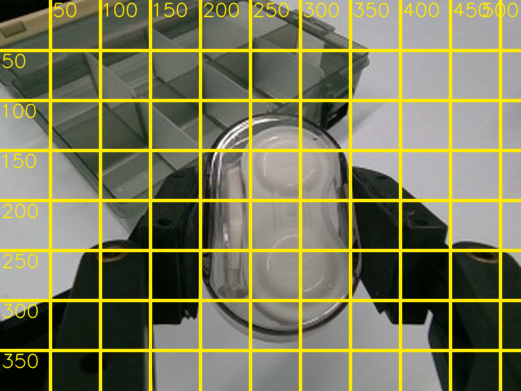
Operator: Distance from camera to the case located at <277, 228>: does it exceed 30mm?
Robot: Yes.
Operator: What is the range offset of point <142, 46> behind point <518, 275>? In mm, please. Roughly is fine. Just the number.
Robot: 194
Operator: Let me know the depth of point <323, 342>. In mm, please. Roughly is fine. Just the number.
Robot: 163
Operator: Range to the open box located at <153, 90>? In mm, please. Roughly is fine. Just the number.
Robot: 212
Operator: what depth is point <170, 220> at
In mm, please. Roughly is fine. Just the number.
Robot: 75
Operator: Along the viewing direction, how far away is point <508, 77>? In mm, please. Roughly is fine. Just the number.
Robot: 306
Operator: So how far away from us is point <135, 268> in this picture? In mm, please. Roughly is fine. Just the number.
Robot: 67
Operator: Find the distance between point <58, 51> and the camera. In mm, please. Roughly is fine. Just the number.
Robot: 297
